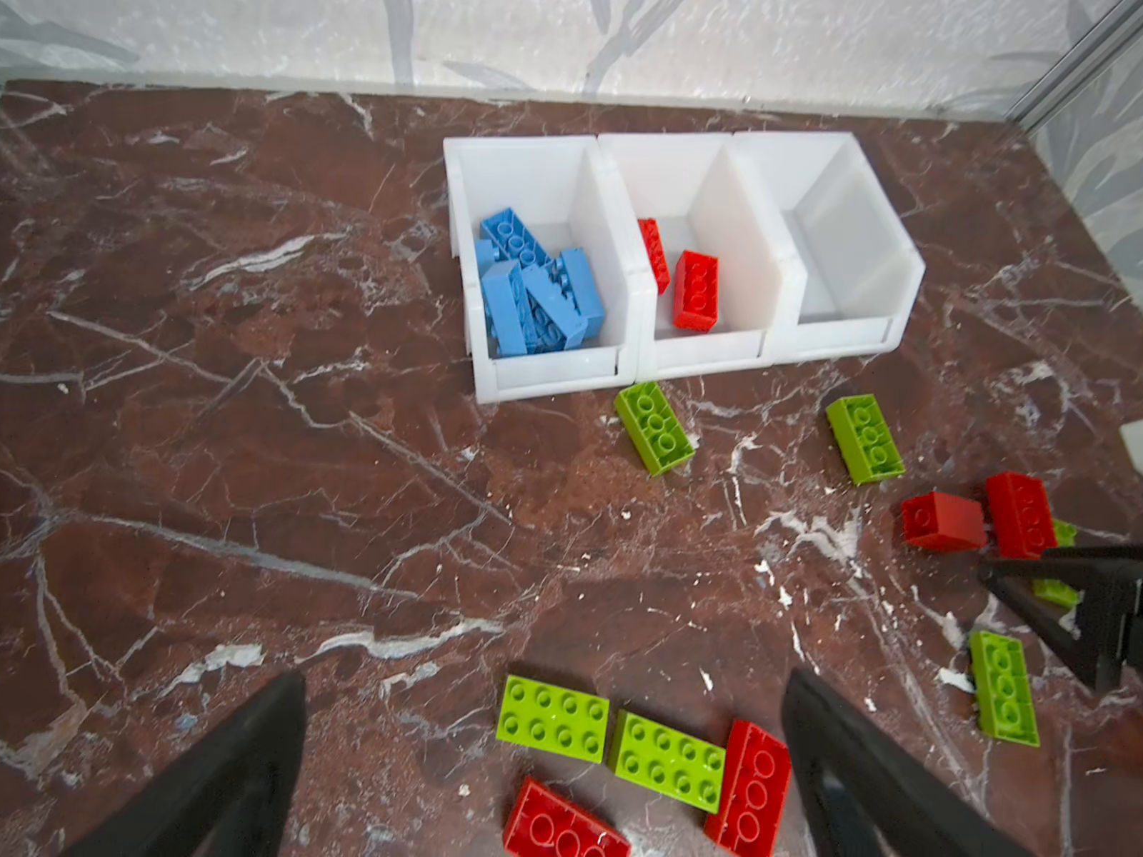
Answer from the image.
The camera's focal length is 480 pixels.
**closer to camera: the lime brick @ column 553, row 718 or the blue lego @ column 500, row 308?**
the lime brick

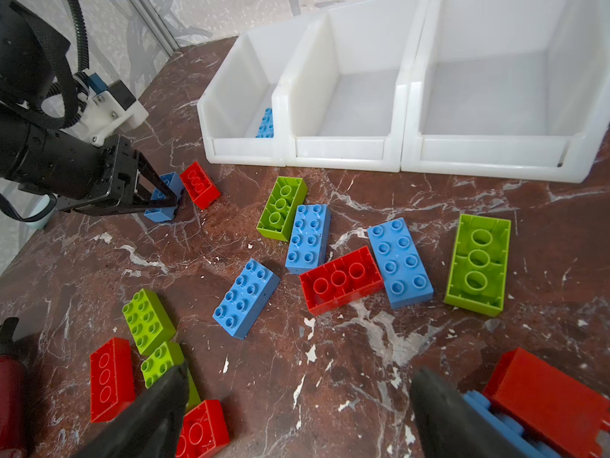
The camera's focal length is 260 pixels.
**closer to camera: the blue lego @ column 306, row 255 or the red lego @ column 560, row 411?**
the red lego

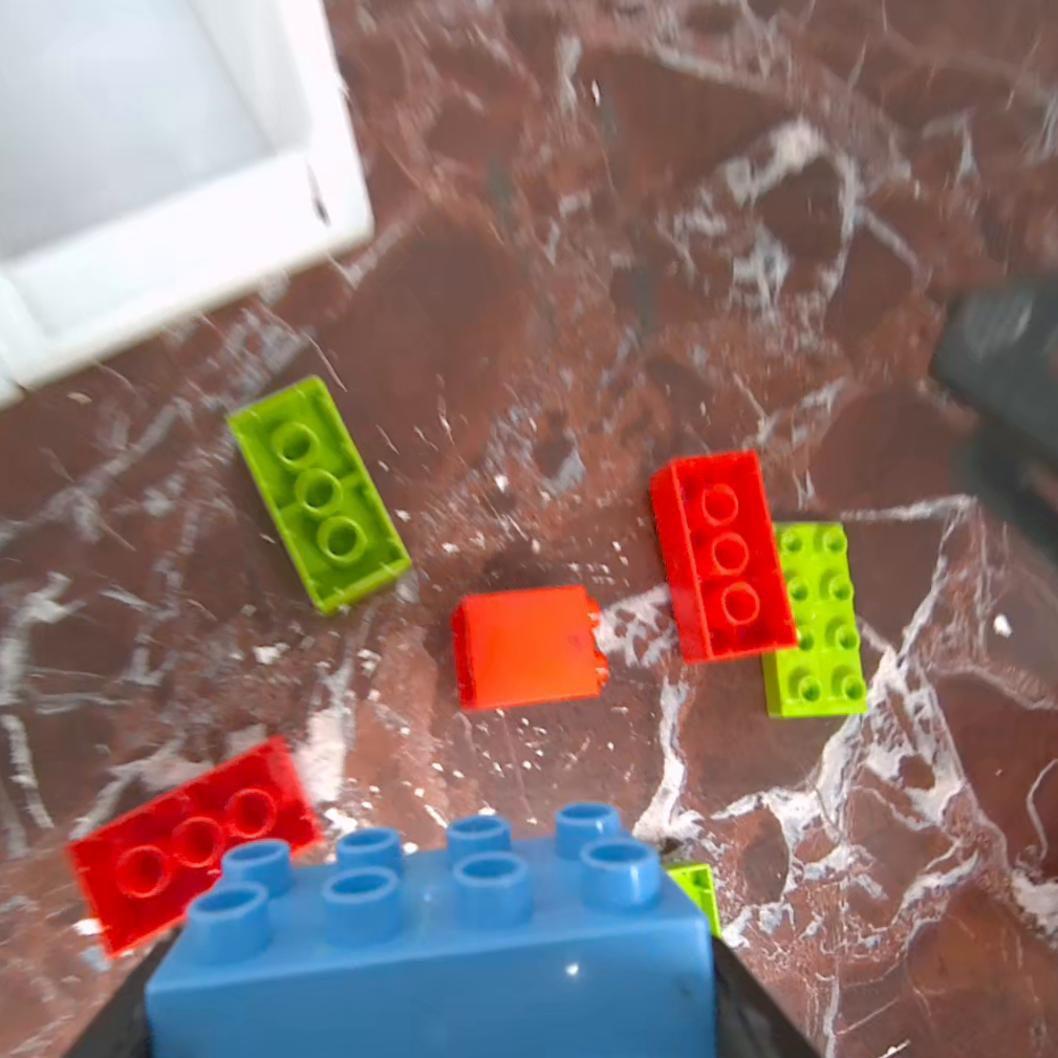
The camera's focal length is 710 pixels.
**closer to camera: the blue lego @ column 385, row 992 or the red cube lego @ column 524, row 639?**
the blue lego

